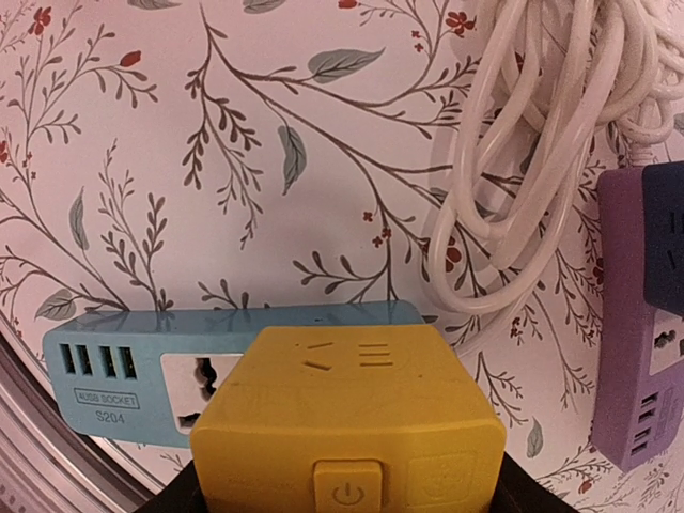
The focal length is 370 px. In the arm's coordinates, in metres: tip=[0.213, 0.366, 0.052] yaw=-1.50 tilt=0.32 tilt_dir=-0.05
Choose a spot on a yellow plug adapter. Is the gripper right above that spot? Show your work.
Yellow plug adapter: pixel (347, 419)
Where the gripper would land: (341, 365)
Error right in the image ≈ -0.001 m
Error up in the image ≈ 0.028 m (as if seen from straight overhead; perspective puts the point's pixel below the landing spot)
Image right, in the arm's axes = (cos(yaw), sin(yaw)) = (cos(-1.50), sin(-1.50)) = (0.071, -0.997)
Image up, in the arm's axes = (-sin(yaw), cos(yaw)) = (0.997, 0.071)
Move = error right × image right + error up × image up = -0.001 × (0.071, -0.997) + 0.028 × (0.997, 0.071) = (0.028, 0.003) m
Target = tip + move = (0.213, 0.366) + (0.028, 0.003) = (0.241, 0.369) m
Length of the move = √(0.028² + 0.003²) = 0.028 m
Lined up (within 0.02 m)? 0.028 ≥ 0.02, so no
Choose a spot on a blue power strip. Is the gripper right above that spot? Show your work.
Blue power strip: pixel (105, 355)
Where the gripper would land: (341, 365)
Error right in the image ≈ -0.091 m
Error up in the image ≈ 0.014 m
Image right, in the arm's axes = (cos(yaw), sin(yaw)) = (cos(-1.50), sin(-1.50)) = (0.071, -0.997)
Image up, in the arm's axes = (-sin(yaw), cos(yaw)) = (0.997, 0.071)
Move = error right × image right + error up × image up = -0.091 × (0.071, -0.997) + 0.014 × (0.997, 0.071) = (0.007, 0.092) m
Target = tip + move = (0.213, 0.366) + (0.007, 0.092) = (0.220, 0.458) m
Length of the move = √(0.007² + 0.092²) = 0.092 m
Lined up (within 0.02 m)? 0.092 ≥ 0.02, so no
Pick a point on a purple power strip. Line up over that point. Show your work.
Purple power strip: pixel (639, 390)
Where the gripper would land: (341, 365)
Error right in the image ≈ 0.140 m
Error up in the image ≈ -0.018 m
Image right, in the arm's axes = (cos(yaw), sin(yaw)) = (cos(-1.50), sin(-1.50)) = (0.071, -0.997)
Image up, in the arm's axes = (-sin(yaw), cos(yaw)) = (0.997, 0.071)
Move = error right × image right + error up × image up = 0.140 × (0.071, -0.997) + (-0.018) × (0.997, 0.071) = (-0.008, -0.141) m
Target = tip + move = (0.213, 0.366) + (-0.008, -0.141) = (0.205, 0.225) m
Length of the move = √((-0.008)² + (-0.141)²) = 0.141 m
Lined up already (within 0.02 m)? 0.141 ≥ 0.02, so no
